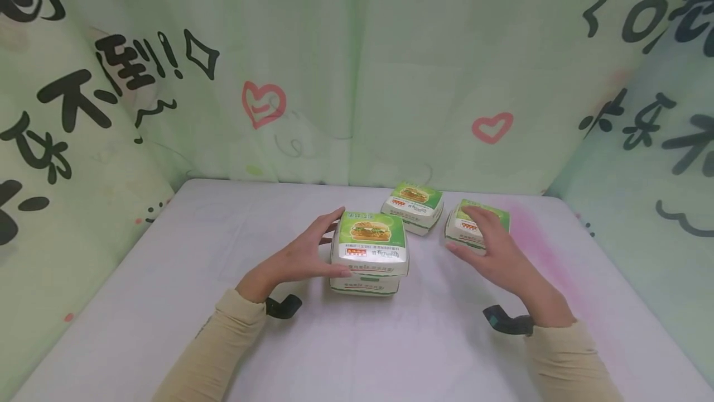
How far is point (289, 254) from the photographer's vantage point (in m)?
0.408

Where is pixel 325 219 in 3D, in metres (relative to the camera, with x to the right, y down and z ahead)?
(-0.037, 0.035, 0.447)

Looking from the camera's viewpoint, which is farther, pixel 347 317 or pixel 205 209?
pixel 205 209

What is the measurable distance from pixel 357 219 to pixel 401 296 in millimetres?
185

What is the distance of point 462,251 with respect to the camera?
40.8cm

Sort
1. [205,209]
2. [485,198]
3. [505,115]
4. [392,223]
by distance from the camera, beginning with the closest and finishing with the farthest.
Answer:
[392,223], [505,115], [205,209], [485,198]

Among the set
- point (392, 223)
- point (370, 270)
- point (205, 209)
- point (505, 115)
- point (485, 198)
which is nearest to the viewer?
point (370, 270)

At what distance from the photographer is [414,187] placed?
2.047 ft

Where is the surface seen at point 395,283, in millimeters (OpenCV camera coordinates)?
(81, 155, 457)

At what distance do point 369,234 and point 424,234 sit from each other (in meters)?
0.223

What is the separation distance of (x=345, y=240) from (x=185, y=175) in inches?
21.85

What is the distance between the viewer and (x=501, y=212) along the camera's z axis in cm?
55.9

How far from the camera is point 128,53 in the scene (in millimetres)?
518

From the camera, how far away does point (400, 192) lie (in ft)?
2.002

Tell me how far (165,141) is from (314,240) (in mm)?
511

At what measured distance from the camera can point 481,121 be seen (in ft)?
1.909

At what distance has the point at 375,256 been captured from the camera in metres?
0.400

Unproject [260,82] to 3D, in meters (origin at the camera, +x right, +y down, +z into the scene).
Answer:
(-0.180, -0.271, 0.563)

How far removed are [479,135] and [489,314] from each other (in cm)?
41.5

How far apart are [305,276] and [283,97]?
422mm

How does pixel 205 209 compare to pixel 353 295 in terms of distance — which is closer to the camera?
pixel 353 295

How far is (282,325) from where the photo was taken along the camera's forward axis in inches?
17.89
